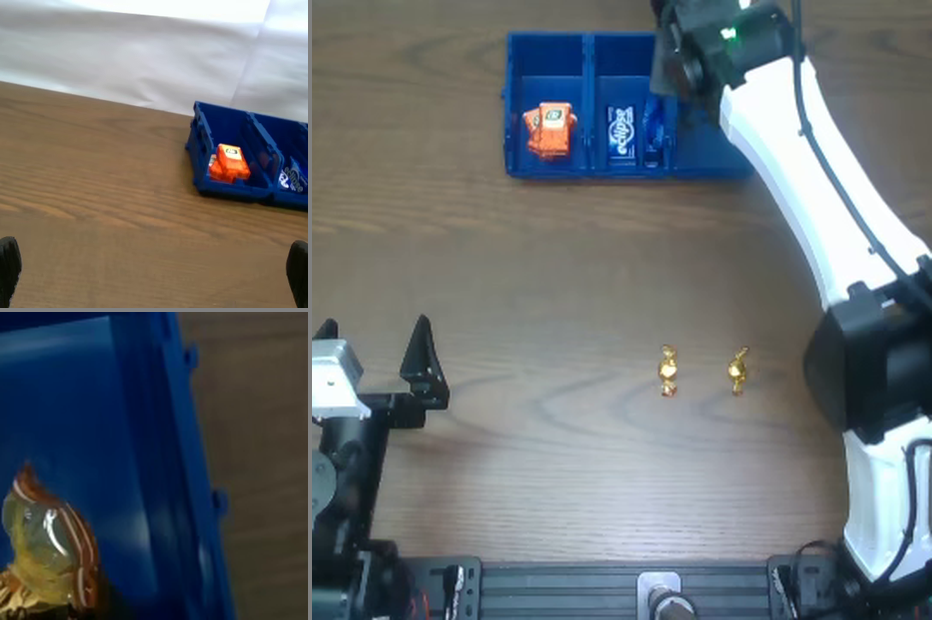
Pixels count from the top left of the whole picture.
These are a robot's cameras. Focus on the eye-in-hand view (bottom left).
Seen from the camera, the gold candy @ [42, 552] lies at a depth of 8 centimetres.
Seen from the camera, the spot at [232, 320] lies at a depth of 30 centimetres.
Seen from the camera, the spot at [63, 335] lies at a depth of 28 centimetres.
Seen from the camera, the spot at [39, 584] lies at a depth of 8 centimetres.
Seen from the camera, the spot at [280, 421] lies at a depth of 30 centimetres.
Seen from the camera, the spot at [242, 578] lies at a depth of 29 centimetres.
